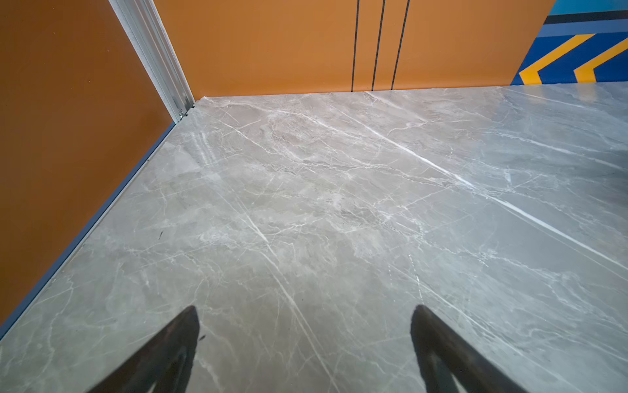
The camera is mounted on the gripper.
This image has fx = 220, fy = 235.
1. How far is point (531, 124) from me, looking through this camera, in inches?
11.3 inches.
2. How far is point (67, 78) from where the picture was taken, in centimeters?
The camera is 26.7 centimeters from point (67, 78).
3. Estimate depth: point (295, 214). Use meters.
Point (295, 214) sits about 0.222 meters away.
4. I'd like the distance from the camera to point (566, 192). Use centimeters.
Roughly 21.2 centimeters.
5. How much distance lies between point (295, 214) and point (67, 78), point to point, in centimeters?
The distance is about 32.1 centimeters.
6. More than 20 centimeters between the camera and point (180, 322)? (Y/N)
N
